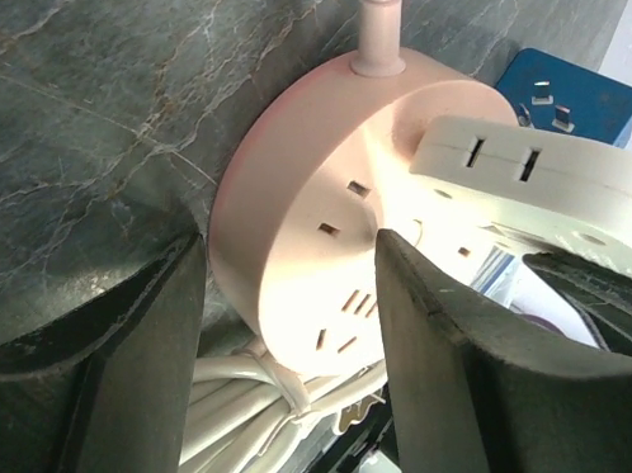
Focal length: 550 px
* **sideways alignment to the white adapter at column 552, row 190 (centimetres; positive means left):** -5.5
